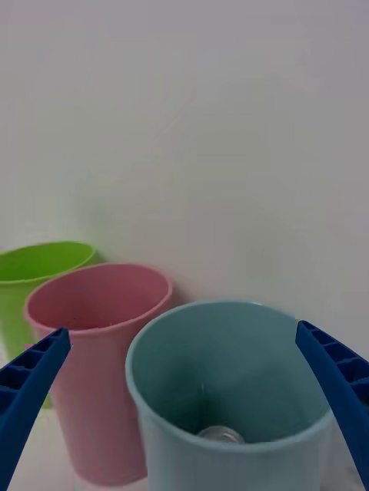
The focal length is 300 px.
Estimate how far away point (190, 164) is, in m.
0.333
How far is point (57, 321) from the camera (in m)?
0.383
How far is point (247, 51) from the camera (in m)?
0.263
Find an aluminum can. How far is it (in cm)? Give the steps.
Position in the image: (221, 436)
Edge pixels: (199, 433), (240, 435)
Size in pixels = sqrt((240 - 199)^2 + (435 - 433)^2) = 41 px
Actual size ≈ 4.9 cm
Distance = focal length * actual size / size in pixels = 300 * 4.9 / 41 = 35.9 cm
